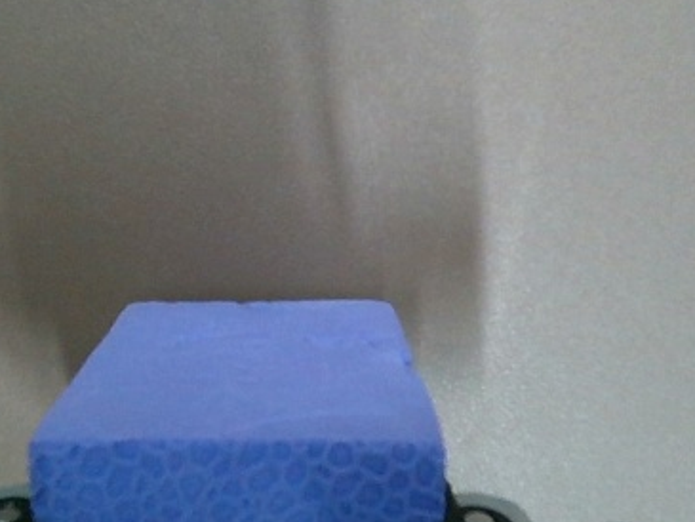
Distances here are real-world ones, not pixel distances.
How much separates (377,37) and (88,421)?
0.10 meters

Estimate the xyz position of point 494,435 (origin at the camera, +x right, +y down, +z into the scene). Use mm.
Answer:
(34, 40, 177)

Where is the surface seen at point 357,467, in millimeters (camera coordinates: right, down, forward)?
(1, 28, 105)

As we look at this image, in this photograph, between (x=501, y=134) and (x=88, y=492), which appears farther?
(x=501, y=134)

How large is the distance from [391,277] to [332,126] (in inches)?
1.41

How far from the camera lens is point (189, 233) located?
0.528ft

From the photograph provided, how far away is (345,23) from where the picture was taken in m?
0.15

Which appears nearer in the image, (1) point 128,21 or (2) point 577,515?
(1) point 128,21

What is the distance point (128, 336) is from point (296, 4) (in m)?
0.07

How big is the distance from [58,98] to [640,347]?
14.1 centimetres

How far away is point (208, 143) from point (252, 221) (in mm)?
19

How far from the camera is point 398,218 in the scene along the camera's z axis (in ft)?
0.53

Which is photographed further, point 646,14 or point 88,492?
point 646,14

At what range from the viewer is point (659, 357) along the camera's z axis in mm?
175

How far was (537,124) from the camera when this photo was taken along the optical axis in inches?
6.27

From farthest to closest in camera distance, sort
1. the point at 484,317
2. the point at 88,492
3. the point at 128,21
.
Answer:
the point at 484,317
the point at 128,21
the point at 88,492

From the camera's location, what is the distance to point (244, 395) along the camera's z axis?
11.7cm

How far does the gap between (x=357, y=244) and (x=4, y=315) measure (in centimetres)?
8.1

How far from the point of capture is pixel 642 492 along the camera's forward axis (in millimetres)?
183

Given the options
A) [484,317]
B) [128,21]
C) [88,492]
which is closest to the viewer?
[88,492]

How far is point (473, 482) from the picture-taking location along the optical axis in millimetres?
180

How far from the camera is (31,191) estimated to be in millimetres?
156

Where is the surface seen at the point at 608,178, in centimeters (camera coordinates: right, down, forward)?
(5.7, -1.8, 16.3)
